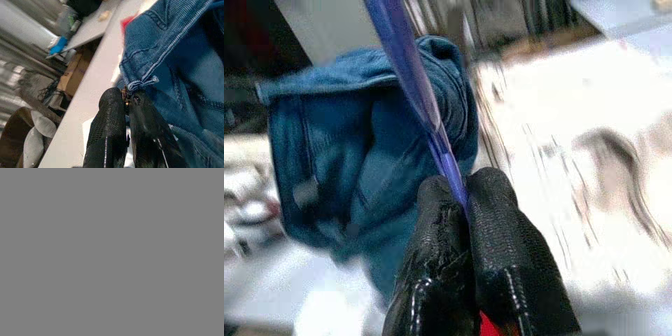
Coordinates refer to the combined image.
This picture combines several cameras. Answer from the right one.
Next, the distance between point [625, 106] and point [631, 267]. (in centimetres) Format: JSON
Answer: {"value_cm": 18.6}
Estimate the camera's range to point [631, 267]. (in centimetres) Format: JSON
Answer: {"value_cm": 20.3}
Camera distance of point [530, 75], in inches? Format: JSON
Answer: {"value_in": 14.4}
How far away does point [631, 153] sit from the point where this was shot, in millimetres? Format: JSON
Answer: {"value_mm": 235}
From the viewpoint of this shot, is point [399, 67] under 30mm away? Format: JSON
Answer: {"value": false}
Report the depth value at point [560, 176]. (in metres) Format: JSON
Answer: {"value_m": 0.253}
